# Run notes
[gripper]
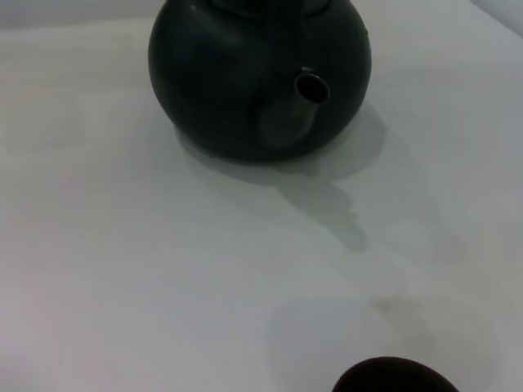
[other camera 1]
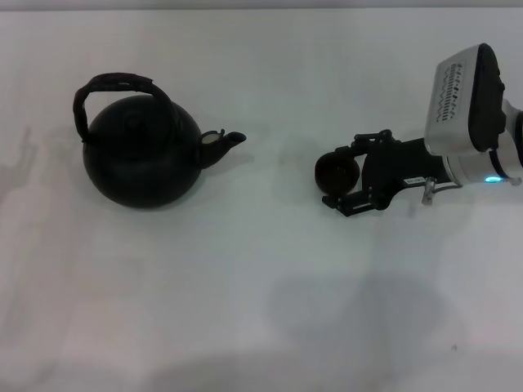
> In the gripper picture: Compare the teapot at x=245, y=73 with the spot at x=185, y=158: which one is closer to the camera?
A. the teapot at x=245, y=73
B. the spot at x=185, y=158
A
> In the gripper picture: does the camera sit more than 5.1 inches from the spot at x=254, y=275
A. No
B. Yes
B
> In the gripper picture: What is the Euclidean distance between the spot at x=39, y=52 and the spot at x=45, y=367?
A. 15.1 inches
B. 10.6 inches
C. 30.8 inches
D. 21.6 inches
B
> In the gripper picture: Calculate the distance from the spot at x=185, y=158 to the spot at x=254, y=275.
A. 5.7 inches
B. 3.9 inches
B
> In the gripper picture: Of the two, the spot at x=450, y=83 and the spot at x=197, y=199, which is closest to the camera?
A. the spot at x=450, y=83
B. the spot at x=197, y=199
B
